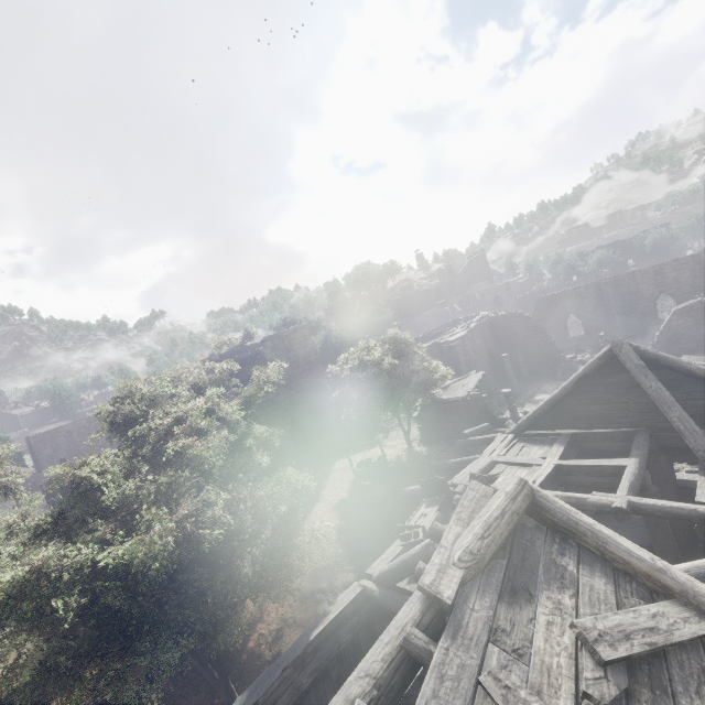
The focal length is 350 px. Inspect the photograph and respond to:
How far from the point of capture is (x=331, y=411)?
1066 inches

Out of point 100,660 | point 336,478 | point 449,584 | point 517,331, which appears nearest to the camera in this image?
point 449,584

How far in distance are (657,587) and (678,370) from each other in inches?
366

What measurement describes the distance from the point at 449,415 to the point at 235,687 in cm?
1592

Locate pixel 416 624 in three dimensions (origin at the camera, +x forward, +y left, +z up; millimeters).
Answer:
(3648, -667, -2810)

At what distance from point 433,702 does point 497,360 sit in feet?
123

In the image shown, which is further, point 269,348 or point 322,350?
point 322,350

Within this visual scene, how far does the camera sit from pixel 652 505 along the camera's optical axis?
8.45m

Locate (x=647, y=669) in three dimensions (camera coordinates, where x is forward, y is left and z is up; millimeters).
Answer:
(3504, -2929, -3148)

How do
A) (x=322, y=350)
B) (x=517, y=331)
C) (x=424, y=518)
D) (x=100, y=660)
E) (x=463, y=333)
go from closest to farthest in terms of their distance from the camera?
(x=100, y=660) < (x=424, y=518) < (x=463, y=333) < (x=517, y=331) < (x=322, y=350)

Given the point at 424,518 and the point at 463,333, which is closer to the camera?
the point at 424,518

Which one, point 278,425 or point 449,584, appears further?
point 278,425

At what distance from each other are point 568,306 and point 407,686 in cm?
4642

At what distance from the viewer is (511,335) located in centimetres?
3728

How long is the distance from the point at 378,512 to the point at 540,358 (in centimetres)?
2785

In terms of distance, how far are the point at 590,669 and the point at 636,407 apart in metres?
11.4

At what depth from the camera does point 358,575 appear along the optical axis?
42.1 ft

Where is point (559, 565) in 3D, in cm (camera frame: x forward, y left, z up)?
(450, -264, -272)

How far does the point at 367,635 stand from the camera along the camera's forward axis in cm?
872

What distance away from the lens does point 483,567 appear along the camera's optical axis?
4.27 metres

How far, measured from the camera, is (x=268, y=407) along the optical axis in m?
23.3

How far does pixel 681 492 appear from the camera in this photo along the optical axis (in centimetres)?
1188

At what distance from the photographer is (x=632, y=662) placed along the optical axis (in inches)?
139
